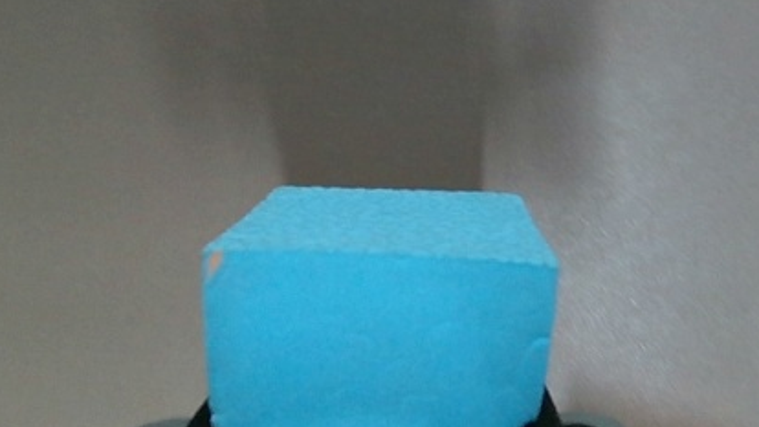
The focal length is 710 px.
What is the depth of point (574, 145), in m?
0.22
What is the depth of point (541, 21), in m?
0.21
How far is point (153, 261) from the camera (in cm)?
23.8
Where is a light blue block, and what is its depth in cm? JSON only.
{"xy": [378, 321], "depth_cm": 11.4}
